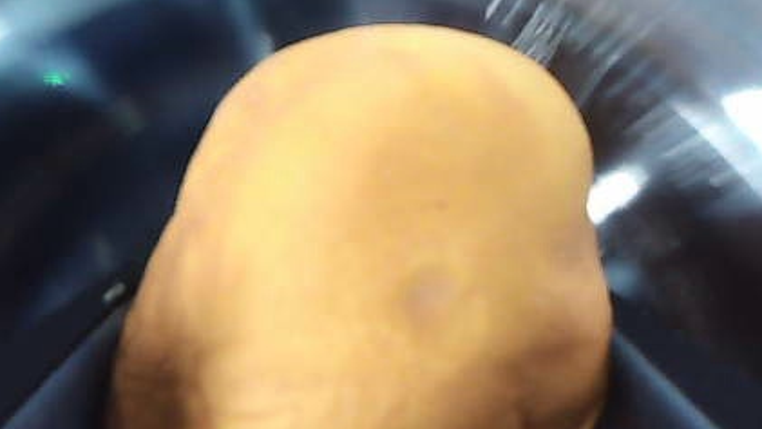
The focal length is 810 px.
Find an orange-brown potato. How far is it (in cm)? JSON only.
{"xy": [370, 292], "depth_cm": 9.1}
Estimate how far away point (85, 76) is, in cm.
19.5
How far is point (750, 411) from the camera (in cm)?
9.4
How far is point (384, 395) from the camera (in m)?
0.087
